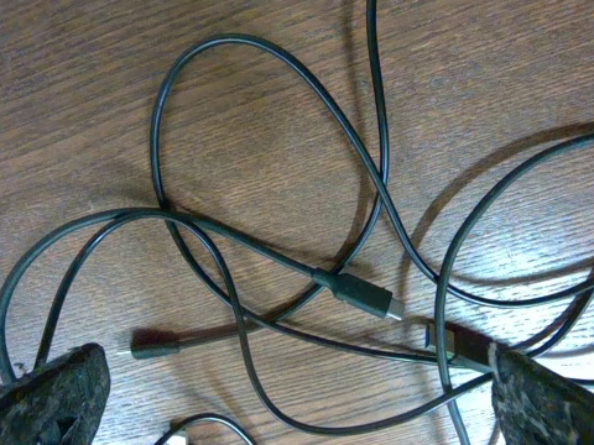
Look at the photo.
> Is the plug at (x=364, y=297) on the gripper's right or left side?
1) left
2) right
2
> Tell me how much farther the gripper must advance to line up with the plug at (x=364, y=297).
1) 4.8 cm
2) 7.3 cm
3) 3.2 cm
2
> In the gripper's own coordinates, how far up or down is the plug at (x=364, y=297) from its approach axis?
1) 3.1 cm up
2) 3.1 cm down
2
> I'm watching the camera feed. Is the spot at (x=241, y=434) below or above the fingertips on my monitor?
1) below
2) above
1
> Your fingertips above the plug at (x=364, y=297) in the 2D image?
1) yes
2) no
2
